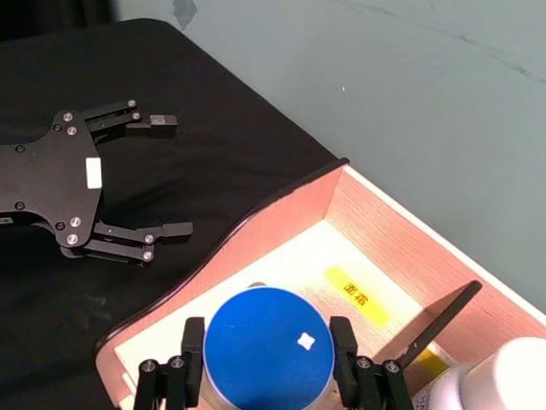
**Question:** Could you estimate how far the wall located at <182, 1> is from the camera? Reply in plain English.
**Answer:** About 641 millimetres.

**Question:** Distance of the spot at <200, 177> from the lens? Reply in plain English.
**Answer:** It's 446 millimetres away.

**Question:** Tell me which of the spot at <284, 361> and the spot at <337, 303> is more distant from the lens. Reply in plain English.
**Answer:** The spot at <337, 303> is farther.

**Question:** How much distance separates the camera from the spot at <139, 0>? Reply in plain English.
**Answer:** 753 millimetres or so.

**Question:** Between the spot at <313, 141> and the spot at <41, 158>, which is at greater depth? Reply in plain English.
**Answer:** The spot at <313, 141> is deeper.

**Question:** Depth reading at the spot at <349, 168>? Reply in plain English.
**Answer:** Somewhere near 278 millimetres.

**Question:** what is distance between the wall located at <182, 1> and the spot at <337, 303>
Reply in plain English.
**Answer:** I'd say 570 millimetres.

